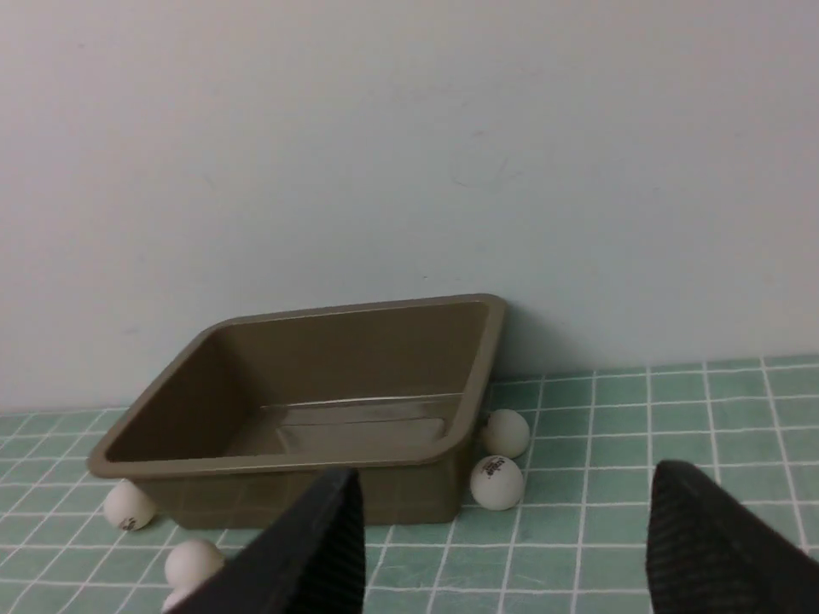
Query: Does the white table tennis ball at (497, 483) stretch wider than 6 cm? (Y/N)
Result: N.
